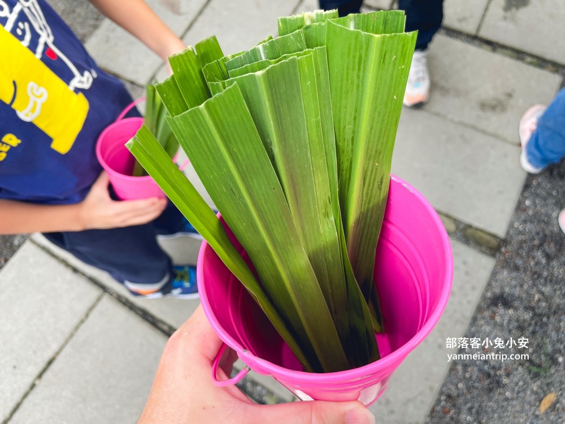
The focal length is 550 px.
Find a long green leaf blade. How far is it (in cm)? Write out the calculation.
Pixel: (365, 131)
Endpoints: (367, 301), (369, 34)
Size in the image = sqrt((369 - 367)**2 + (301 - 34)**2) = 267 px
Physical size ~ 11.4 cm
Depth = focal length * physical size / size in the image = 550 * 11.4 / 267 = 23.5 cm
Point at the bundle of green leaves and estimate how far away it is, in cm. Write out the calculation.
Pixel: (294, 169)
Endpoints: (280, 19), (314, 370)
Size in the image = sqrt((314 - 280)**2 + (370 - 19)**2) = 353 px
Physical size ~ 14.7 cm
Depth = focal length * physical size / size in the image = 550 * 14.7 / 353 = 22.9 cm
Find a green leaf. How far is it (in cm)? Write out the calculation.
Pixel: (309, 173)
Endpoints: (278, 60), (359, 366)
Size in the image = sqrt((359 - 278)**2 + (366 - 60)**2) = 317 px
Physical size ~ 13.2 cm
Depth = focal length * physical size / size in the image = 550 * 13.2 / 317 = 22.9 cm
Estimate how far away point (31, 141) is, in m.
0.343
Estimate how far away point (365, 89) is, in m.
0.223
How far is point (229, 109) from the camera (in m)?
0.201
